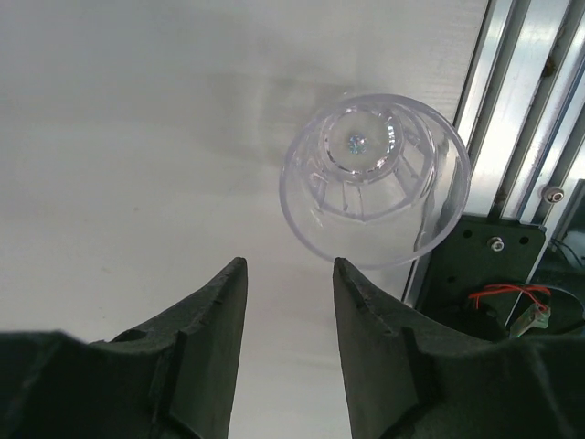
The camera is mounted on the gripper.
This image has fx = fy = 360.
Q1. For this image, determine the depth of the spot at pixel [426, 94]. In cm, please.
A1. 22.3 cm

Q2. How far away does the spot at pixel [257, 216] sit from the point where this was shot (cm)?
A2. 27.1 cm

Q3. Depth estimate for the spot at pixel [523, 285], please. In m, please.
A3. 0.268 m

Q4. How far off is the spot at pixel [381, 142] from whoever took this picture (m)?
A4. 0.238 m

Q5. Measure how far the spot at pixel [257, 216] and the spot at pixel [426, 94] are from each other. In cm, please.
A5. 14.3 cm

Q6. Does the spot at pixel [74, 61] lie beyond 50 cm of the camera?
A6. No

